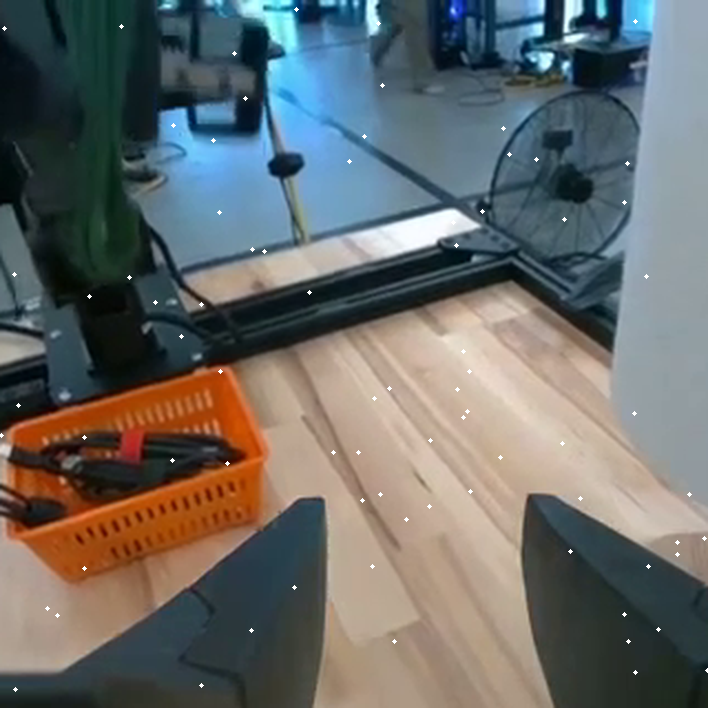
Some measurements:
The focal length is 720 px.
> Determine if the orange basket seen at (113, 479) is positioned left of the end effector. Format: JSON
{"estimate": true}
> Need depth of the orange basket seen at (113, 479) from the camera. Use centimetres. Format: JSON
{"estimate_cm": 44.5}
